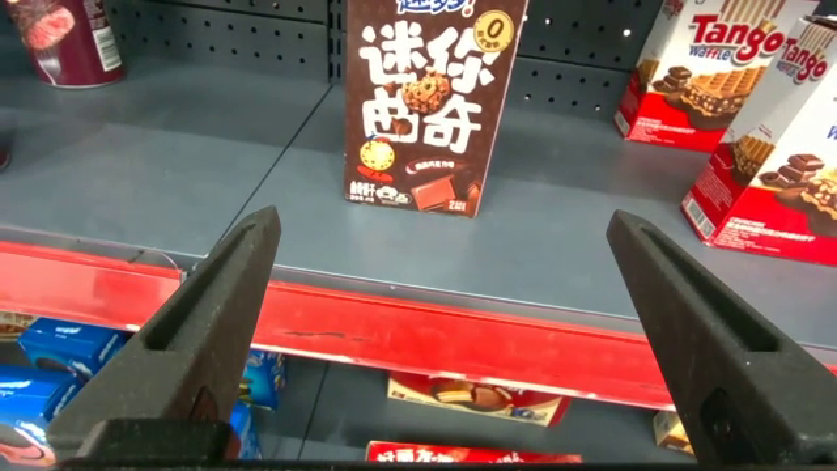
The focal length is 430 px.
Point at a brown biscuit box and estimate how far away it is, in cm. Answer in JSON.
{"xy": [432, 50], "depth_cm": 23.0}
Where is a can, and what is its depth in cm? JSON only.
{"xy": [66, 30], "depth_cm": 36.0}
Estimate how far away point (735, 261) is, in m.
0.28
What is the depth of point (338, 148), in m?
0.35
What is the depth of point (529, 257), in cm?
26.5
